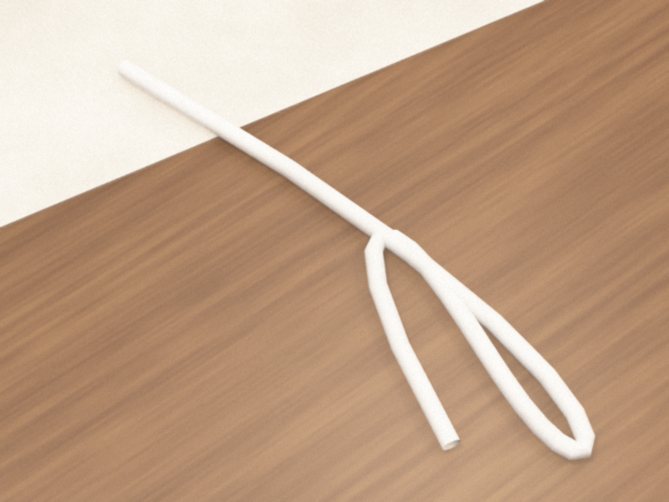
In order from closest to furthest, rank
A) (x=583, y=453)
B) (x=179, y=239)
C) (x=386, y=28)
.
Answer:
(x=583, y=453) < (x=179, y=239) < (x=386, y=28)

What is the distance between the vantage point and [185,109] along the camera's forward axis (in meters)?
0.380

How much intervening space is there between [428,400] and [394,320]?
23 mm

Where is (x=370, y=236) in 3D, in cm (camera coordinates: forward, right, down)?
(36.3, 1.0, -0.4)

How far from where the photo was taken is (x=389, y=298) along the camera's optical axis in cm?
35.1

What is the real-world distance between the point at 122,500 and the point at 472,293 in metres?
0.101

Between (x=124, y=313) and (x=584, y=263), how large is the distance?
0.395 ft

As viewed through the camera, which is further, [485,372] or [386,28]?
[386,28]

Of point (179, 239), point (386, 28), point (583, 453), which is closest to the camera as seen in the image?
point (583, 453)

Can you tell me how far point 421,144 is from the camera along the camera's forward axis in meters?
0.381

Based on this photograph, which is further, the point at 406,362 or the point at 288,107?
the point at 288,107

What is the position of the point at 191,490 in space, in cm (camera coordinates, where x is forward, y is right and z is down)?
(33.0, -3.4, 5.7)

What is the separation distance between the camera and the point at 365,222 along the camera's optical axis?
0.362 m

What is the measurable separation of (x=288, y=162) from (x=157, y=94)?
43mm

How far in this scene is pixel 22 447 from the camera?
33.5 cm

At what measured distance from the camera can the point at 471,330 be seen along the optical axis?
346 mm

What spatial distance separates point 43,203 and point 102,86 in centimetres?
4.1

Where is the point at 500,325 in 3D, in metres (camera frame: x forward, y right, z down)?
(0.347, 0.042, 0.019)

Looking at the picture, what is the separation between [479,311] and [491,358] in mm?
13

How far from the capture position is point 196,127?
15.02 inches

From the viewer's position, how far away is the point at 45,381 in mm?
344

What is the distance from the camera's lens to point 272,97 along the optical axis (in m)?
0.387

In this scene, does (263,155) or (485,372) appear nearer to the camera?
(485,372)
